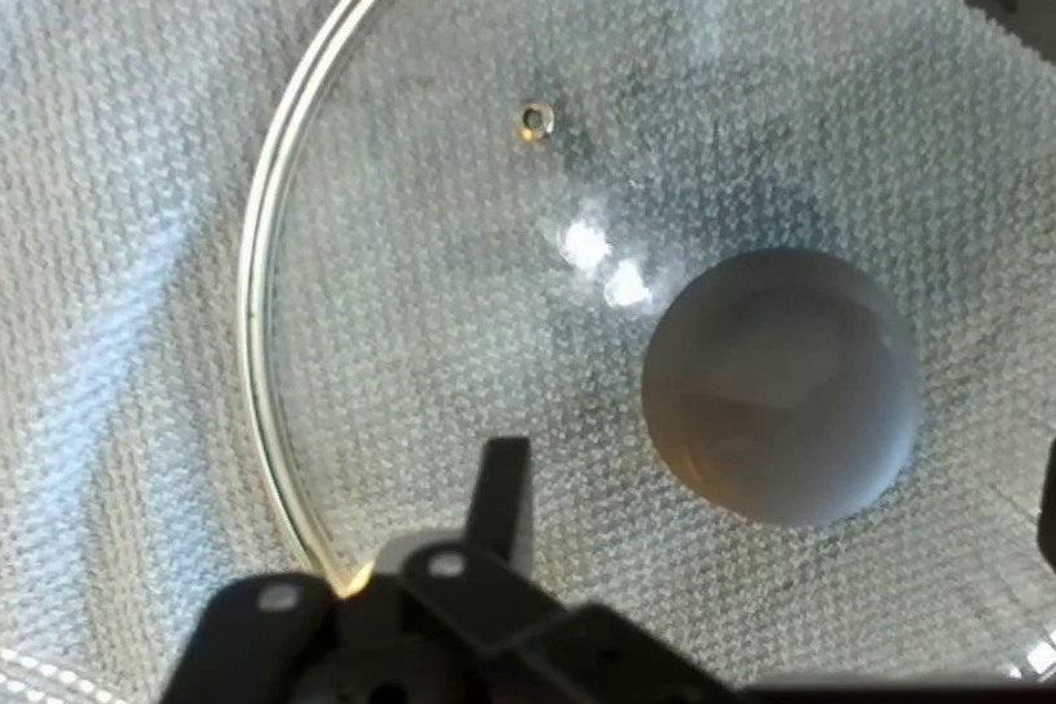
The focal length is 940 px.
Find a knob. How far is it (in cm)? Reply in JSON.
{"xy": [783, 390], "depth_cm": 19.5}
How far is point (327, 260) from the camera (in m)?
0.244
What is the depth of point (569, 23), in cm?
23.3
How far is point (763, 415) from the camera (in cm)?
19.5
